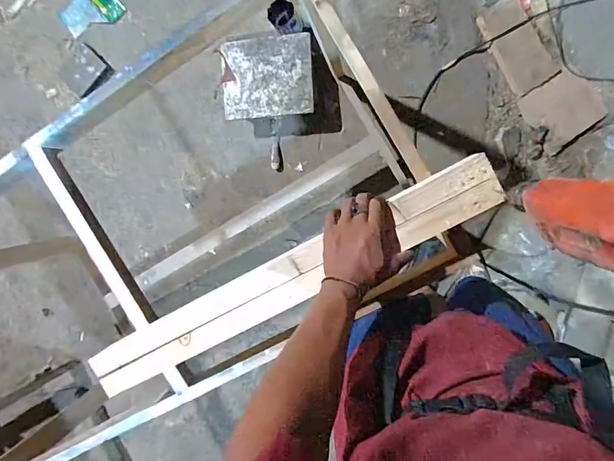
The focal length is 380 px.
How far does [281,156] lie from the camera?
139.2 centimetres

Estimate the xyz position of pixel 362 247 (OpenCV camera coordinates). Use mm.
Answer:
(76, 23, 518)

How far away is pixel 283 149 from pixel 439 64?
24.10 inches

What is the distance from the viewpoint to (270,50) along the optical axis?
48.14 inches

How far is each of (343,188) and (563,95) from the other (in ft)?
2.669

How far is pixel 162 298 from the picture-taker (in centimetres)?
144.2

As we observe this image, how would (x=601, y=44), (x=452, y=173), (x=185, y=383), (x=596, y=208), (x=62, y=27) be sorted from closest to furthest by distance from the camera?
1. (x=596, y=208)
2. (x=452, y=173)
3. (x=185, y=383)
4. (x=601, y=44)
5. (x=62, y=27)

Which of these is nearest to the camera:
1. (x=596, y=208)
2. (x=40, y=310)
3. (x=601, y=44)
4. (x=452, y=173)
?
(x=596, y=208)

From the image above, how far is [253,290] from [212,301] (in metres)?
0.084

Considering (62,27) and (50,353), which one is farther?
(50,353)

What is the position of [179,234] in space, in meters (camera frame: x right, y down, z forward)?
(-0.532, 0.014, 1.585)

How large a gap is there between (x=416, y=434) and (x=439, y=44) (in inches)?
50.27

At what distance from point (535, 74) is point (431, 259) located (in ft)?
3.403

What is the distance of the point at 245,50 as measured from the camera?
4.068 ft

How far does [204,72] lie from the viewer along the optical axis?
1.332 m

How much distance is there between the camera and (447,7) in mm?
1230

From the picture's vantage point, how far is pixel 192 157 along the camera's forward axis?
144.4 centimetres

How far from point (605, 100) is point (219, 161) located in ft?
4.421

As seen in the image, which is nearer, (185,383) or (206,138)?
(185,383)

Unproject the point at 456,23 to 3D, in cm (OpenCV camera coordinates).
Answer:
(49.6, -68.9, 122.8)

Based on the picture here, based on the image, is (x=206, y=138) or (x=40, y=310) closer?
(x=206, y=138)

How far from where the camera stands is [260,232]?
1.431 m

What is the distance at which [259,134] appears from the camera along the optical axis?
4.525 feet
